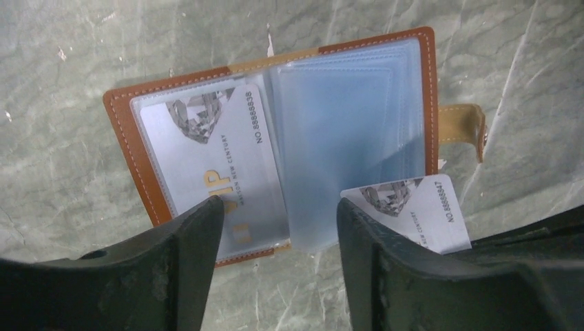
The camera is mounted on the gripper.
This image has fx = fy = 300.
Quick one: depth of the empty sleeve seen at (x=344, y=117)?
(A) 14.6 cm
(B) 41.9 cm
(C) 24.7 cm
(A)
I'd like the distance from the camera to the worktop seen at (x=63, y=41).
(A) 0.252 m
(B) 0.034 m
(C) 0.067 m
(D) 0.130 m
(D)
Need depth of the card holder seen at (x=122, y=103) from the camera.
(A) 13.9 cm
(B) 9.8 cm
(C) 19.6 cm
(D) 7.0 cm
(A)
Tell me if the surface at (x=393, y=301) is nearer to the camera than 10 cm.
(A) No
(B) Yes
(B)
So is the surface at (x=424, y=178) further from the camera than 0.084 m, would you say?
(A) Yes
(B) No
(A)
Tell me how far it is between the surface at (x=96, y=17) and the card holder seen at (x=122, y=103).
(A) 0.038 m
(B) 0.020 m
(A)
